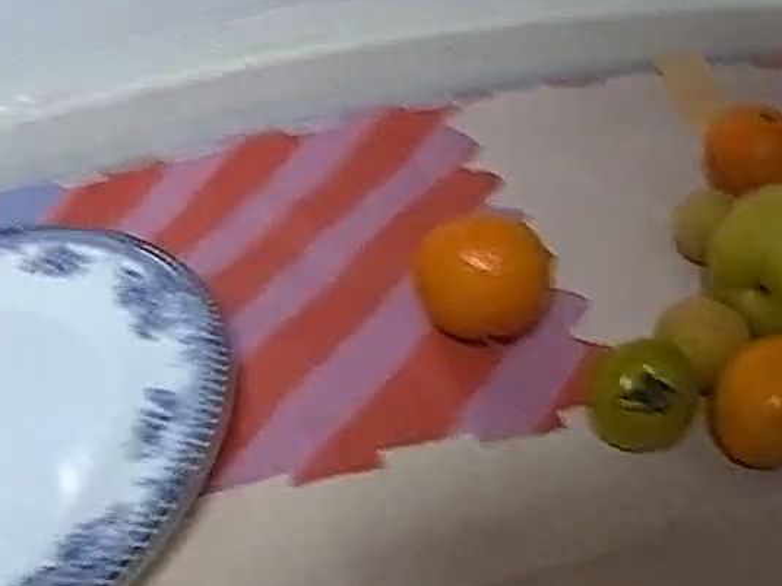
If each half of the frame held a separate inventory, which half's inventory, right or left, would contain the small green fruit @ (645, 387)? Right.
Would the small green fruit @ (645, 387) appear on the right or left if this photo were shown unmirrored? Right.
